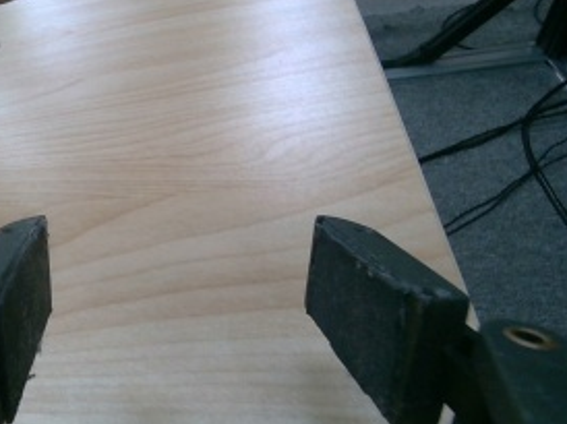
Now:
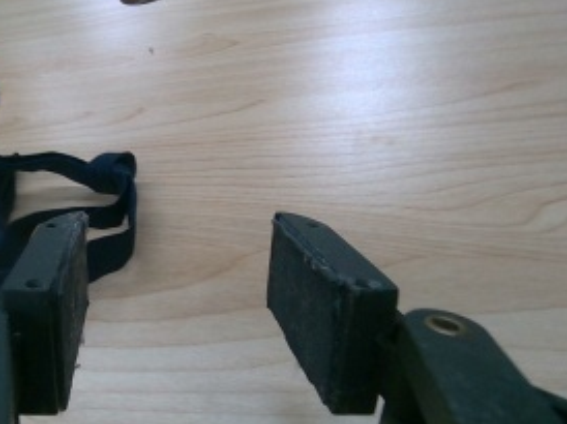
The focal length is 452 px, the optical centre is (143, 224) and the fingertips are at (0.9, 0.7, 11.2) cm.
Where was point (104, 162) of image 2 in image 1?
out of view
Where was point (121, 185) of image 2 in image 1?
out of view
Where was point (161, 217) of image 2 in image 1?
out of view
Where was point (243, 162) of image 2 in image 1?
[54, 134]
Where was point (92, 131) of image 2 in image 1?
out of view
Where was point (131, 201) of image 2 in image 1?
out of view
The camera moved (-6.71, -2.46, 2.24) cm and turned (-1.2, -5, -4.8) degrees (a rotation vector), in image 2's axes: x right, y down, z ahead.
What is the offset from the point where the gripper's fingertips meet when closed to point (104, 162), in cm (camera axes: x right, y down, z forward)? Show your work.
In image 1: out of view, so can't triangulate
Depth by eye ~ 20.0 cm
Right of the camera = (x - centre x) * depth / focal length = (104 - 143) * 20.0 / 452 = -1.7 cm
Down from the camera = (y - centre y) * depth / focal length = (162 - 224) * 20.0 / 452 = -2.7 cm
Offset = (right, down, depth) - fingertips = (-1.7, -2.7, 20.0) - (0.9, 0.7, 11.2) = (-2.6, -3.4, 8.8) cm
Is that point where the fingertips would close? no
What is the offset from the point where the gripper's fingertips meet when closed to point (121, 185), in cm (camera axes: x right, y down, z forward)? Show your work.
In image 1: out of view, so can't triangulate
Depth by eye ~ 19.1 cm
Right of the camera = (x - centre x) * depth / focal length = (121 - 143) * 19.1 / 452 = -0.9 cm
Down from the camera = (y - centre y) * depth / focal length = (185 - 224) * 19.1 / 452 = -1.6 cm
Offset = (right, down, depth) - fingertips = (-0.9, -1.6, 19.1) - (0.9, 0.7, 11.2) = (-1.8, -2.3, 7.9) cm
Is that point where the fingertips would close? no
